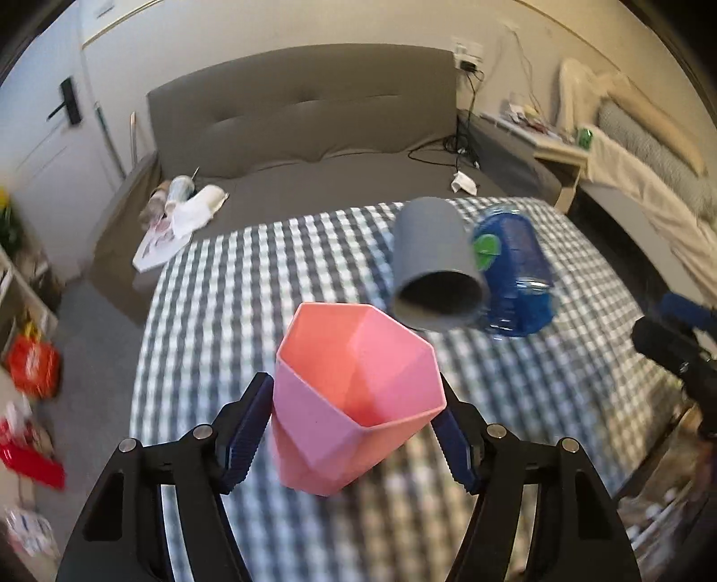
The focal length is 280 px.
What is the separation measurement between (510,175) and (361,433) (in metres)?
0.945

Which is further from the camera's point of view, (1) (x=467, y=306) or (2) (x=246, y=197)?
(2) (x=246, y=197)

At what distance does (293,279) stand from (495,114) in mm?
1351

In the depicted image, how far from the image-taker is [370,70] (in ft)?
2.266

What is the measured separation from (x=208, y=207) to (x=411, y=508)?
805 millimetres

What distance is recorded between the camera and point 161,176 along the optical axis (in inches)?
30.65

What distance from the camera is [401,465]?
6.06 inches

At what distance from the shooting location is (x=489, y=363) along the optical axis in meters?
0.194

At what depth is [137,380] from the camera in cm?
19.0

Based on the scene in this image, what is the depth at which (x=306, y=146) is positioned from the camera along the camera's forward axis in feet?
2.775

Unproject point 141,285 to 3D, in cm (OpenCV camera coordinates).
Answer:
(-56.4, -5.8, 59.7)

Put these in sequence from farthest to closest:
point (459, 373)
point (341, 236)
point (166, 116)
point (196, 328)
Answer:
point (166, 116), point (341, 236), point (196, 328), point (459, 373)

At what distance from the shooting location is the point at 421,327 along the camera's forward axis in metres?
0.215

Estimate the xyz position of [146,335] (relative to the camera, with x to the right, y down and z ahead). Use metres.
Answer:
(-0.201, 0.029, 0.220)

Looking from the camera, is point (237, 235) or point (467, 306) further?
point (237, 235)

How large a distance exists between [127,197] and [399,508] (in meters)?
0.970

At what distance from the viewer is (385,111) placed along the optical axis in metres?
0.802
